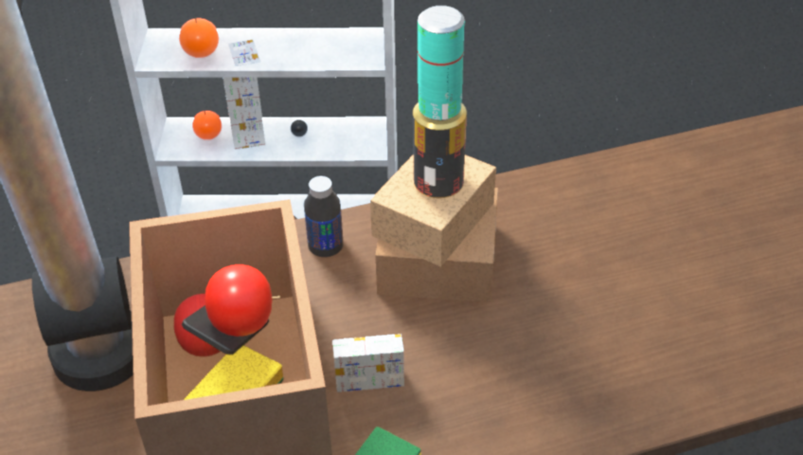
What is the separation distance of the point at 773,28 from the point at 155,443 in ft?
8.404

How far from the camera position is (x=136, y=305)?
123.3cm

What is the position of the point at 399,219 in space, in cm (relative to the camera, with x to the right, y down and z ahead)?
(-0.3, -1.0, 138.4)

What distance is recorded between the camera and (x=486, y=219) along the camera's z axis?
4.789 ft

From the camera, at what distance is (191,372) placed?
1.374 metres

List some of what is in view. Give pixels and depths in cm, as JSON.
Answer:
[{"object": "bottle", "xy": [323, 219], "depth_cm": 146.9}, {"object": "can", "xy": [438, 154], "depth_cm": 133.4}]

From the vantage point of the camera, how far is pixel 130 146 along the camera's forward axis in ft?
9.267

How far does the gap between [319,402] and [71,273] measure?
0.324 m

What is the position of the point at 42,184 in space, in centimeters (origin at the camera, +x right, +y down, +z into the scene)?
(-37.0, -4.4, 110.9)

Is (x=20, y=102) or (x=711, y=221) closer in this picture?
(x=20, y=102)

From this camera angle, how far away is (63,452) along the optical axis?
50.92 inches

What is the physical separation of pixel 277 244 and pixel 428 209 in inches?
7.85

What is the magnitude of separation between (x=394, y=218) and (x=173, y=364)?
1.115 feet

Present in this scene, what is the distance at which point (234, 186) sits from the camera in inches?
106.62

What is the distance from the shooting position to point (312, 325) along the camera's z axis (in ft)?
3.964

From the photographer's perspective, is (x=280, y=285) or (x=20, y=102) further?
(x=280, y=285)

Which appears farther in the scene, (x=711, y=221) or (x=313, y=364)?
(x=711, y=221)

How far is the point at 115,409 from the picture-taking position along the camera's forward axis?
4.390ft
